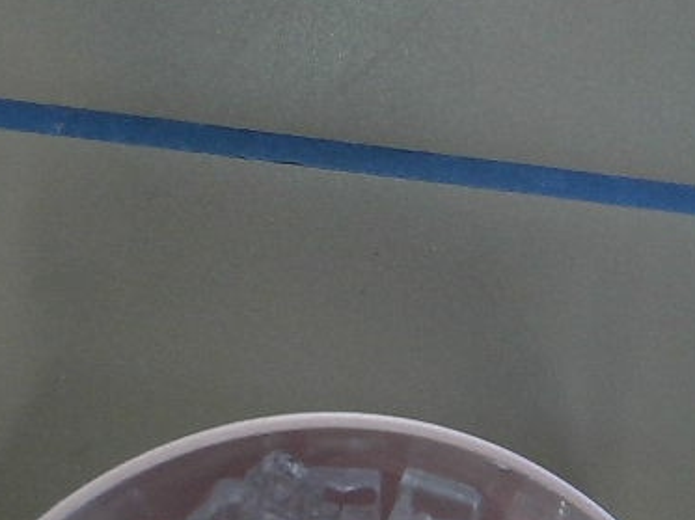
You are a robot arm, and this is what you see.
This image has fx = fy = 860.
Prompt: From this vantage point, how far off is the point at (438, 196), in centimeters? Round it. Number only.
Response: 30

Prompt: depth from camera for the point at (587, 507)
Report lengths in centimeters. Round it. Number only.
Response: 20

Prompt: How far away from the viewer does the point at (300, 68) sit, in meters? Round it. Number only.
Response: 0.30

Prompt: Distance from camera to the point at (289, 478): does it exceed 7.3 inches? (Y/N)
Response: Y

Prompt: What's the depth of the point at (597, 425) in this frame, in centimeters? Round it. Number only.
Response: 30

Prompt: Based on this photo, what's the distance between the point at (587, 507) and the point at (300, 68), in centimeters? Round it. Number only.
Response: 18

